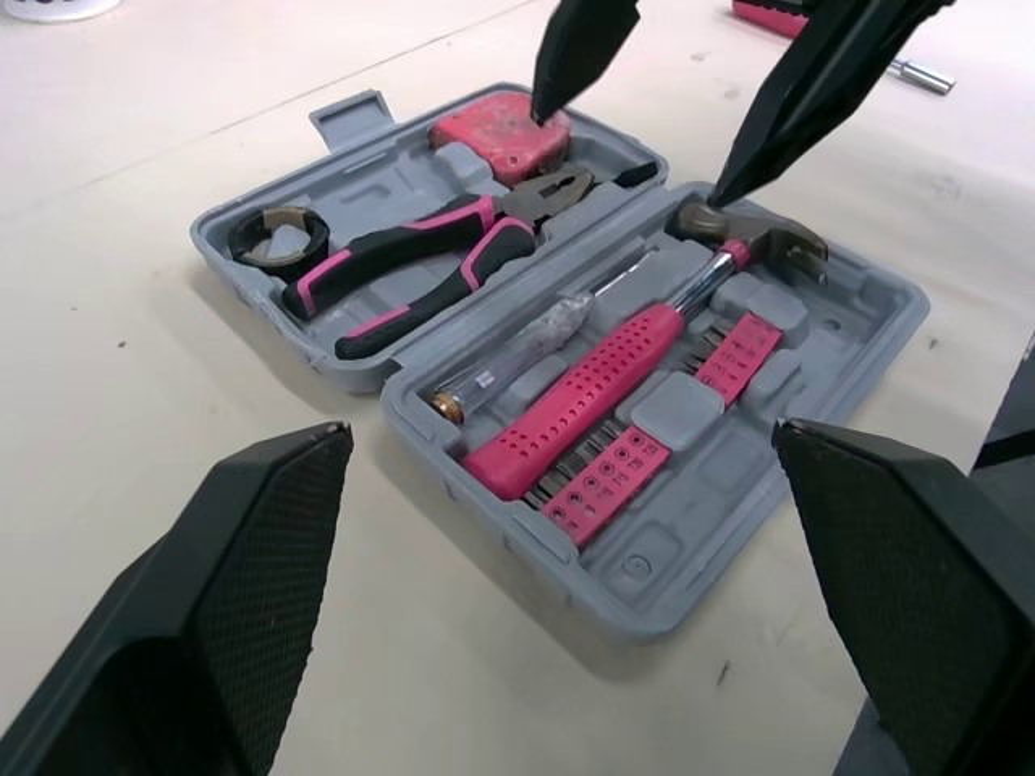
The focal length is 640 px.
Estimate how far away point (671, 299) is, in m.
0.25
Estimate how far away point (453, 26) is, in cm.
45.9
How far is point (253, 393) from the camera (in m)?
0.24
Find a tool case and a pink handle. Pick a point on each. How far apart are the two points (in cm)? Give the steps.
Tool case: at (641, 577), depth ≈ 18.4 cm
Pink handle: at (523, 451), depth ≈ 19.9 cm
Gap in the image plane ≈ 4.9 cm
Depth gap = 19.9 - 18.4 = 1.5 cm
Total distance = √(gap in the image plane² + depth gap²) = √(4.9² + 1.5²) = 5.1 cm
